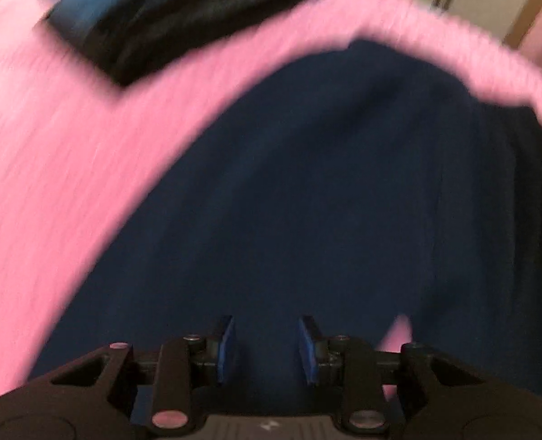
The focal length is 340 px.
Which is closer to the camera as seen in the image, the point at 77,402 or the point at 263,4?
the point at 77,402

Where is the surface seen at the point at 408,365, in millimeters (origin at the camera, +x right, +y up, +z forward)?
(38, -40, 83)

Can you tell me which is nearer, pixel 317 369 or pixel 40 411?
pixel 40 411

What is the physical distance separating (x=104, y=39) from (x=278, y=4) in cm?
21.4

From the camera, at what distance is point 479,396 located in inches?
2.30

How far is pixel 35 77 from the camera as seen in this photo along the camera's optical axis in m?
0.340

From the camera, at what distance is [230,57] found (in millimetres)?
331

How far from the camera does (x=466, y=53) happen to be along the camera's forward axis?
0.363 meters

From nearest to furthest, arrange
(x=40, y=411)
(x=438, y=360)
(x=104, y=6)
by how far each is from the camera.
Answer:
1. (x=40, y=411)
2. (x=438, y=360)
3. (x=104, y=6)

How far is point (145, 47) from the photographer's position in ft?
1.016

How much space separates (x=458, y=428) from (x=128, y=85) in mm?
375

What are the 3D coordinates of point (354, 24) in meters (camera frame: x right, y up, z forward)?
(0.103, 0.247, 0.365)

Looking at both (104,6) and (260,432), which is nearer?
(260,432)

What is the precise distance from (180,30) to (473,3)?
1156mm

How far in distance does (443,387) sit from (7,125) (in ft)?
1.515

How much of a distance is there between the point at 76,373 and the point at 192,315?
0.357 ft

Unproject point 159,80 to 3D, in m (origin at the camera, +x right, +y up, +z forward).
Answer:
(-0.115, 0.146, 0.318)

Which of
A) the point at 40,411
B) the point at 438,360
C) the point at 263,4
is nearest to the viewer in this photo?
the point at 40,411

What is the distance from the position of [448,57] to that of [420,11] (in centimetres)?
12.3

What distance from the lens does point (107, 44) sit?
0.286m

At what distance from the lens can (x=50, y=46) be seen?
0.371 m

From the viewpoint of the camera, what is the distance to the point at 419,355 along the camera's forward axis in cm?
8.5

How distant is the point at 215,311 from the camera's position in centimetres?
18.4
